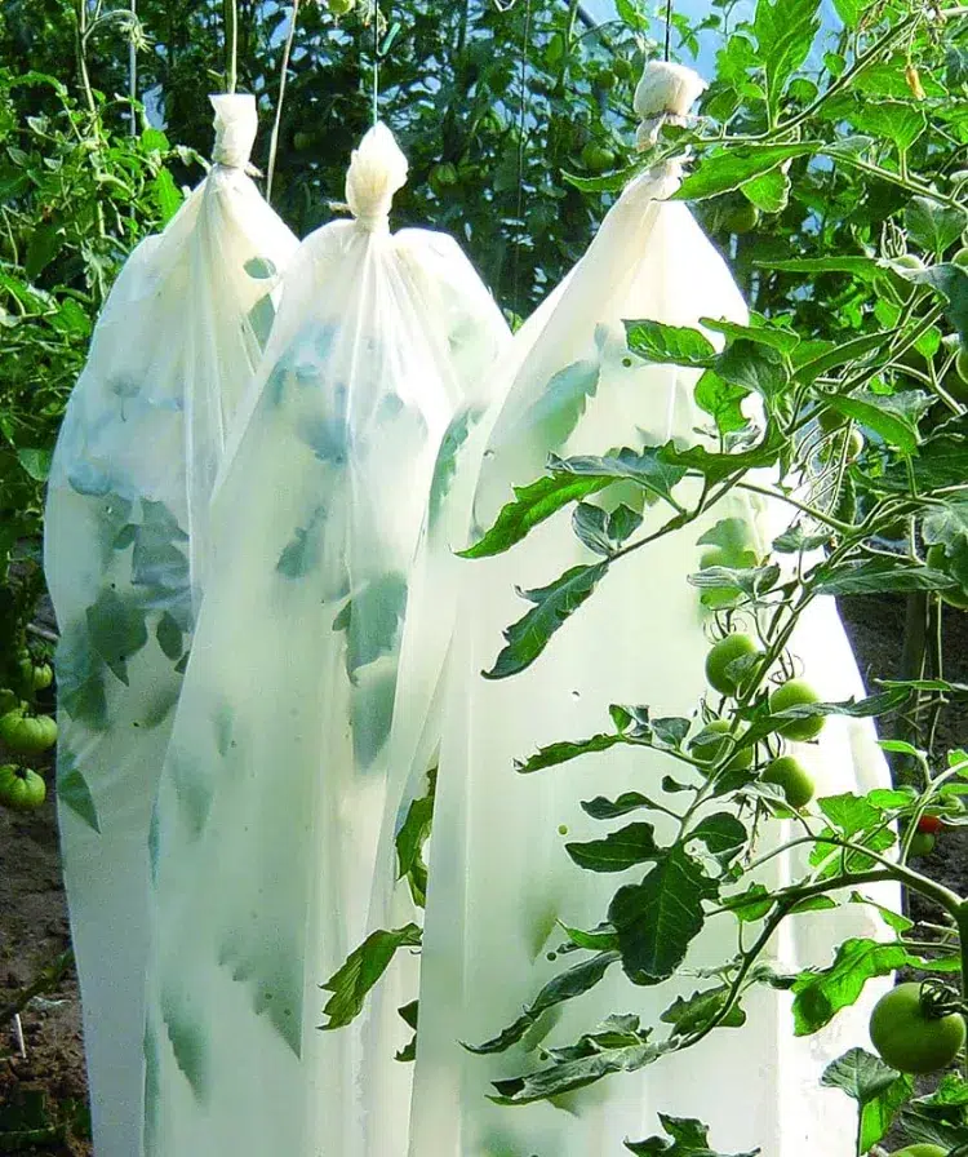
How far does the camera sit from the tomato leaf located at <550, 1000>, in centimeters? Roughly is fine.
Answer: 126 centimeters
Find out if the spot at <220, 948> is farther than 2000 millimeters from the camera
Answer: No
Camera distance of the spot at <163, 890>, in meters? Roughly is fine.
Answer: 1.63 meters
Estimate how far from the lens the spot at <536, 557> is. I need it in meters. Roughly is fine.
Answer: 1.44 meters
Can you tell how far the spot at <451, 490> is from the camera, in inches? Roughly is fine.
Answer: 59 inches
